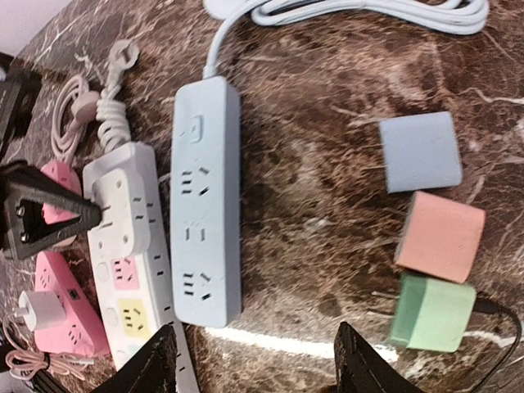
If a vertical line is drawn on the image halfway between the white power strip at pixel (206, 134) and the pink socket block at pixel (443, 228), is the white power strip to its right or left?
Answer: left
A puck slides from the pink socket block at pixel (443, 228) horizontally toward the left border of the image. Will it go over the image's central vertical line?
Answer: yes
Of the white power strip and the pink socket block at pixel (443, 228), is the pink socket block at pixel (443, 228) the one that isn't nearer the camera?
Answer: no
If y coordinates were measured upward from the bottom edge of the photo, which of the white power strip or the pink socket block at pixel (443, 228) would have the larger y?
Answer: the white power strip
